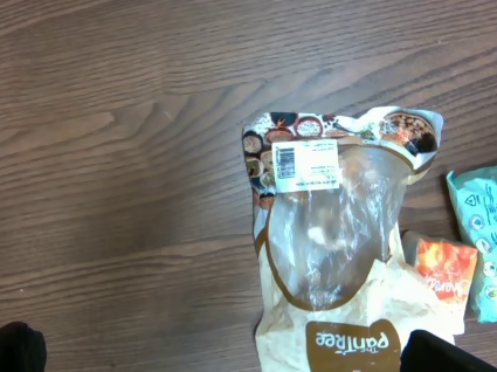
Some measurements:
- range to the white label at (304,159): 0.286 m
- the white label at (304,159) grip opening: 0.047 m
